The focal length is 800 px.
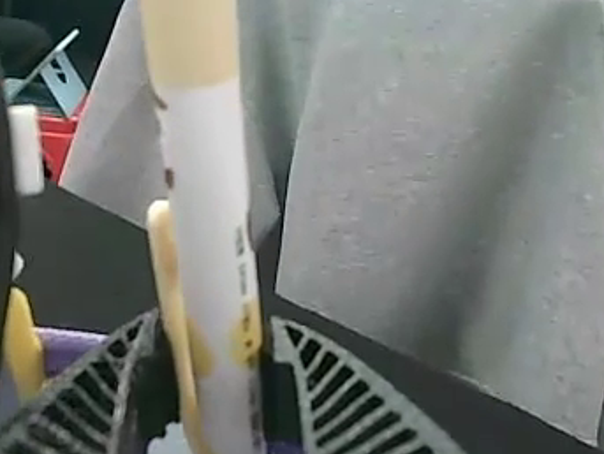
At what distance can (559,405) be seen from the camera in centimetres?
65.7

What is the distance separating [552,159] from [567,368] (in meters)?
0.168

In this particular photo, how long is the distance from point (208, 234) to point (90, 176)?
0.759m

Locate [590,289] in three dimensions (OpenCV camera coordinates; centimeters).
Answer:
(22.1, 4.8, 62.4)

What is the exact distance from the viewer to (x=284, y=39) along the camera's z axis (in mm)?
736

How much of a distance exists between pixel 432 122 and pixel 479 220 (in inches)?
3.66

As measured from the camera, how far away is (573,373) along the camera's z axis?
2.118 ft

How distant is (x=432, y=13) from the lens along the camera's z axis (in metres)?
0.625

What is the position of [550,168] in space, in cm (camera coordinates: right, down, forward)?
(19.2, -4.6, 62.4)

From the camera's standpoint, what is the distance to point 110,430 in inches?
4.03

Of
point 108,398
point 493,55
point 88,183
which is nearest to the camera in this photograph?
point 108,398

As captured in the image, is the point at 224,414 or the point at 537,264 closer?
the point at 224,414

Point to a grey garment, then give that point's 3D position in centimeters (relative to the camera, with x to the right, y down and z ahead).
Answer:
(478, 141), at (14.2, -6.9, 64.7)

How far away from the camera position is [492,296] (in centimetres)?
68.6

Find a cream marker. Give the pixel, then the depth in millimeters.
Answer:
(194, 109), 107 millimeters

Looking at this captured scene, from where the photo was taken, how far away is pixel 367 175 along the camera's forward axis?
696 millimetres

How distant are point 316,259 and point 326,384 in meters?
0.628

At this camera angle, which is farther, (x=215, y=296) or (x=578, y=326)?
(x=578, y=326)

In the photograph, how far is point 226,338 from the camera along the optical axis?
12.4 cm
